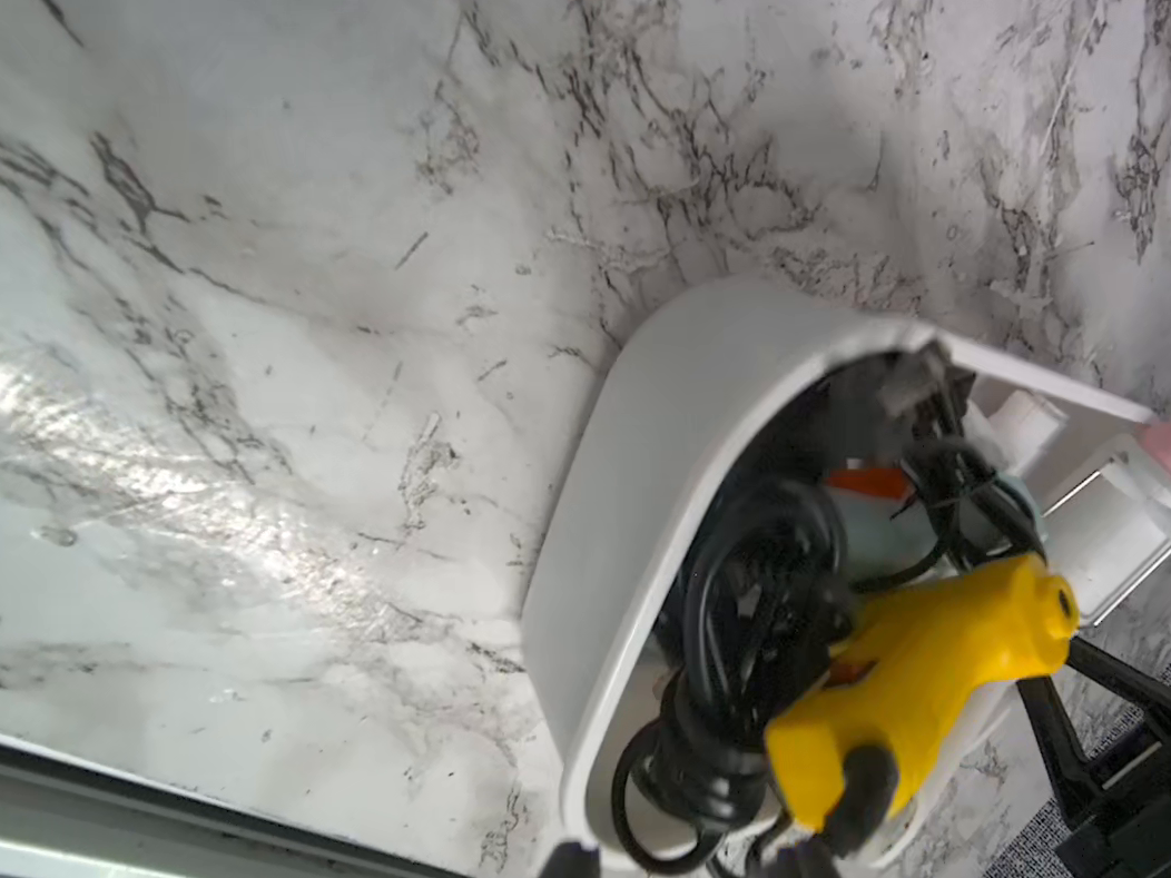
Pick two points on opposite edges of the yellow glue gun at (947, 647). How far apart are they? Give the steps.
Physical size ≈ 8.5 cm
Endpoints: (781, 795), (1044, 563)
Size in the image = √((1044 - 781)² + (795 - 563)²) = 351 px
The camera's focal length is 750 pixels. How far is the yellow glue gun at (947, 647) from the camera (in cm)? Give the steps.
Depth = focal length · physical size / size in the image = 750 · 8.5 / 351 = 18.2 cm
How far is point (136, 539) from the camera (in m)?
0.162
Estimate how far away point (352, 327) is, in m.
0.166
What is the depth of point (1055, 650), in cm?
18.4
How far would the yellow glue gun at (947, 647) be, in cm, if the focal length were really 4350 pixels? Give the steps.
Depth = focal length · physical size / size in the image = 4350 · 8.5 / 351 = 105.3 cm
